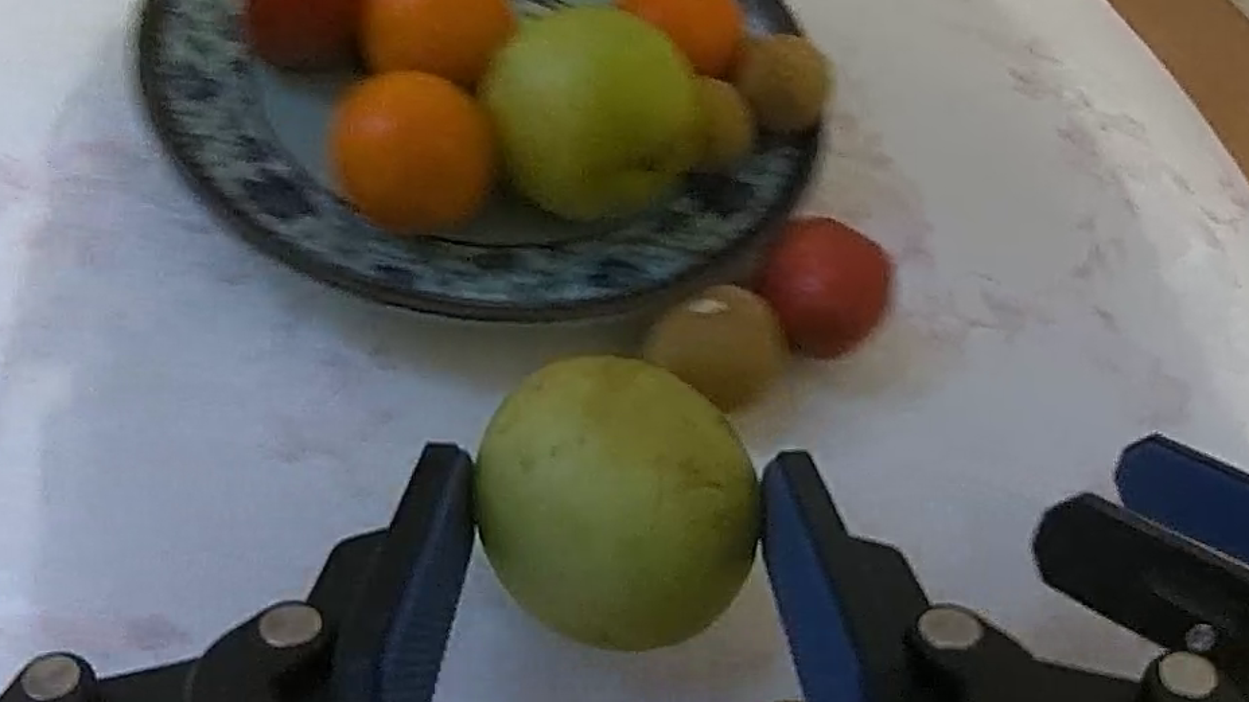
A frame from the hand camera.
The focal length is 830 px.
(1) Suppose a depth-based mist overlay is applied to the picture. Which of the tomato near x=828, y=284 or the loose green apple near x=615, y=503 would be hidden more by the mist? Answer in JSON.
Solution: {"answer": "the tomato"}
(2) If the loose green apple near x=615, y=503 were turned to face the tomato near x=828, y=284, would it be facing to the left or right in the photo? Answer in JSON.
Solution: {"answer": "right"}
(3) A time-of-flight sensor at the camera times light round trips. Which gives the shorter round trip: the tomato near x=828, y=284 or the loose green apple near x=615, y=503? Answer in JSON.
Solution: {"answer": "the loose green apple"}
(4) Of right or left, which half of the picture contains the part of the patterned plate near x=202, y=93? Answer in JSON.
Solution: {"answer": "left"}
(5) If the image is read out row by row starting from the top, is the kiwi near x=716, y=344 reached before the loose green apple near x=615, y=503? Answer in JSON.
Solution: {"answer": "yes"}
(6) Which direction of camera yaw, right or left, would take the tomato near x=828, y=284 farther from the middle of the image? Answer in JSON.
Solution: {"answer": "left"}
